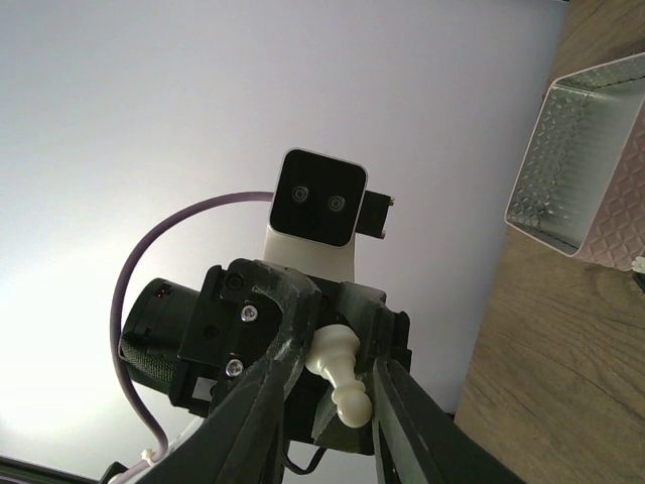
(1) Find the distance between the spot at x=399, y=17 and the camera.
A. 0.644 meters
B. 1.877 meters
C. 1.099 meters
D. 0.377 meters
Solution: A. 0.644 meters
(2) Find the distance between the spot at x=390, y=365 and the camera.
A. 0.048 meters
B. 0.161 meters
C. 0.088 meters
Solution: C. 0.088 meters
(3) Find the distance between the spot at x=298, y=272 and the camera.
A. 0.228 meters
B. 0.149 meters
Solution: B. 0.149 meters
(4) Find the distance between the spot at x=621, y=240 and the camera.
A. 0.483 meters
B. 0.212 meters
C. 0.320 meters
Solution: C. 0.320 meters
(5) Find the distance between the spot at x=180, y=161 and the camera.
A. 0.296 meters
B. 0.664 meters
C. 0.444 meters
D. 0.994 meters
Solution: B. 0.664 meters
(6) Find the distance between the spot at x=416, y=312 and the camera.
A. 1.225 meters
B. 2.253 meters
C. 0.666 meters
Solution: C. 0.666 meters
